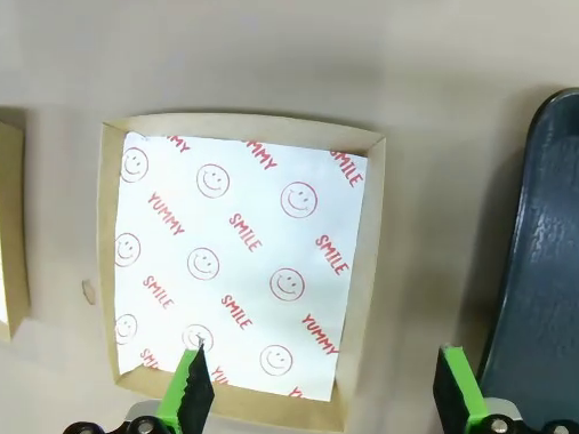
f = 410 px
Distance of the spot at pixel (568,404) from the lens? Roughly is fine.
18cm

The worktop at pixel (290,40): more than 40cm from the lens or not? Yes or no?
no

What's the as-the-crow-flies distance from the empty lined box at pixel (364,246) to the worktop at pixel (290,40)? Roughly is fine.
11cm

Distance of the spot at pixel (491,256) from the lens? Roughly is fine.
19cm

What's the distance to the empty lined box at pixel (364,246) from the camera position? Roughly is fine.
19cm

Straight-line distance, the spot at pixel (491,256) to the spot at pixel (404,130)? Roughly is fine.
8cm

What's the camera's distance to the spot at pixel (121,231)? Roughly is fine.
21cm

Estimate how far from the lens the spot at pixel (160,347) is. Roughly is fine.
23cm

